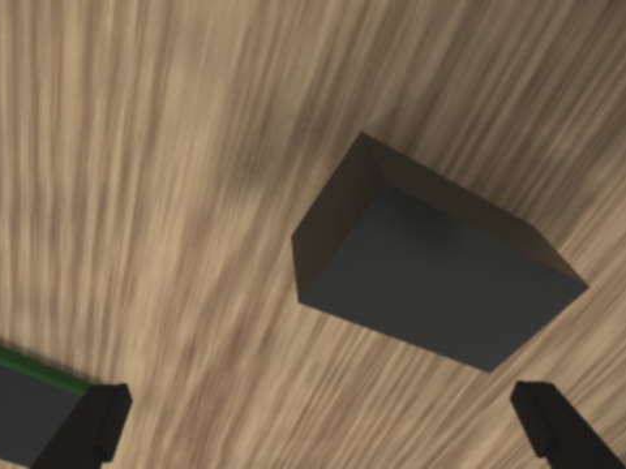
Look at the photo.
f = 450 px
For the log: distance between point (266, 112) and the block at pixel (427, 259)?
0.069 meters
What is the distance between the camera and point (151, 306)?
0.189 meters
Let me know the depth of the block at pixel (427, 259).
0.140 meters
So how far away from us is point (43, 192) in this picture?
0.154 meters
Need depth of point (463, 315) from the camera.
0.156 meters
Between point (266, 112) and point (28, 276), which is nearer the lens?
point (266, 112)
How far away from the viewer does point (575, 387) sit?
0.253 meters
